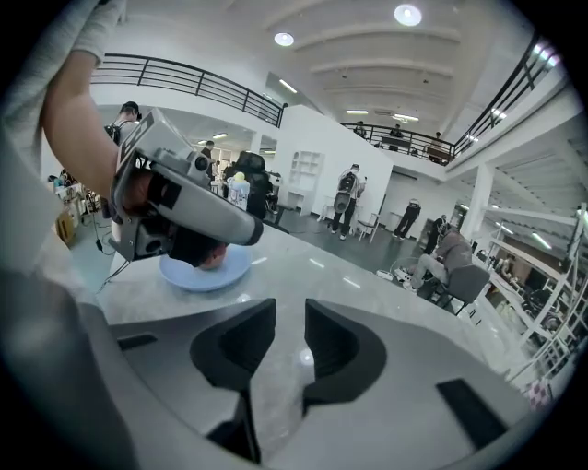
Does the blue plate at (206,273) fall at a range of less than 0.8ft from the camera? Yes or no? No.
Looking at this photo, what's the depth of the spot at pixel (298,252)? ~1.7ft.
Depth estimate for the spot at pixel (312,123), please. ~11.8ft.
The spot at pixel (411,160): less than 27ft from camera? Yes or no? Yes.
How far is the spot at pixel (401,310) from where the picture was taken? ~1.1ft.
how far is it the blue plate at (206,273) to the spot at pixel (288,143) ~16.9ft.
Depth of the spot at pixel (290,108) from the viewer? ~12.8ft.
